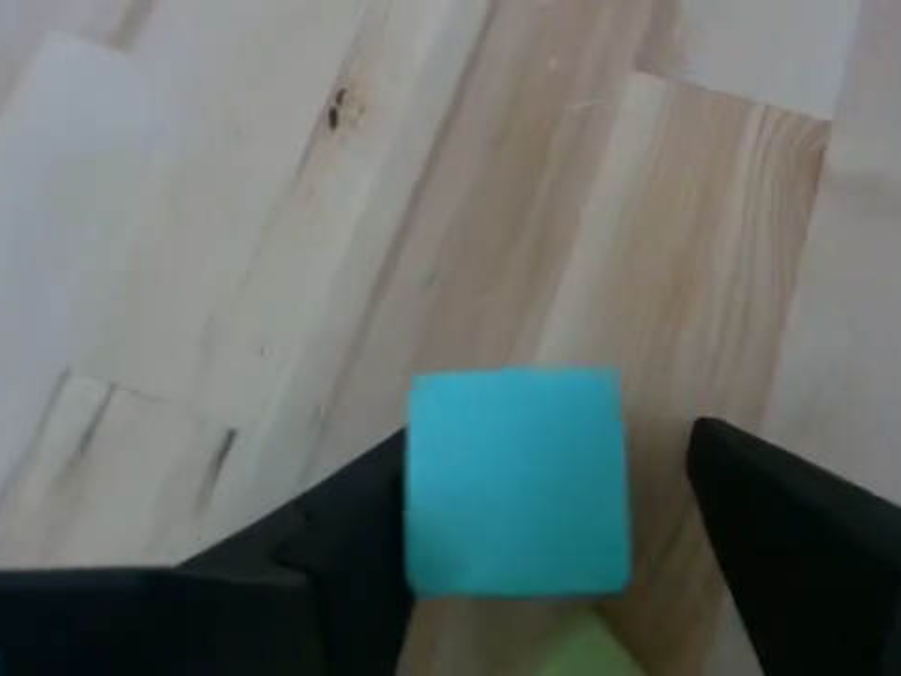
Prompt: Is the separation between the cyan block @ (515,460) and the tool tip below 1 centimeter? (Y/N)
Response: N

